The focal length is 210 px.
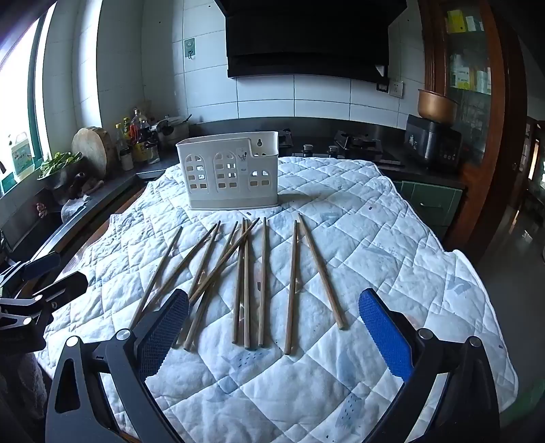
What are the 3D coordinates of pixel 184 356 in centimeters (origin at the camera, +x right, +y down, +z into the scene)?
(-9.2, 13.2, 17.9)

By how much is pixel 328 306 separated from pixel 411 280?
0.442 ft

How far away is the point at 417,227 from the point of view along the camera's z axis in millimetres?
345

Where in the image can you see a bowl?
[57, 167]

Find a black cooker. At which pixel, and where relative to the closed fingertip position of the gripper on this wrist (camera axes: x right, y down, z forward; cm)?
(433, 143), offset (71.3, -42.8, 53.2)

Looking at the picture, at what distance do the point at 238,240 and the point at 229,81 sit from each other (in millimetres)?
1110

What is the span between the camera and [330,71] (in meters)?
0.842

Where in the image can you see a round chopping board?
[92,146]

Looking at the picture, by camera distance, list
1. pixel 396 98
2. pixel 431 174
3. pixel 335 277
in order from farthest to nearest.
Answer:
pixel 396 98, pixel 431 174, pixel 335 277

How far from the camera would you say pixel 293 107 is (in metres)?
1.048

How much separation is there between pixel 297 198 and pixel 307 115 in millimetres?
875

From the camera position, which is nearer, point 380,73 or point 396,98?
point 380,73

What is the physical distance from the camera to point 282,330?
21.0 centimetres

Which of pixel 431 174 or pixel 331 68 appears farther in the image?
pixel 331 68

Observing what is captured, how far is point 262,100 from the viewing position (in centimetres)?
103.3

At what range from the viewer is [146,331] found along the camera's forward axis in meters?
0.067

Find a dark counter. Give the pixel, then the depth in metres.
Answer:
(393, 139), 1.048 metres

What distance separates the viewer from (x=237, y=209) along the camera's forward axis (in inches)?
16.41

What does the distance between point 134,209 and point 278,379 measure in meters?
0.502

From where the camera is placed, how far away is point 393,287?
0.243m

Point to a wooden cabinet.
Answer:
(477,86)

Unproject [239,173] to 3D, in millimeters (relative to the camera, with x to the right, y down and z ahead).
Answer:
(-59, -108, 375)
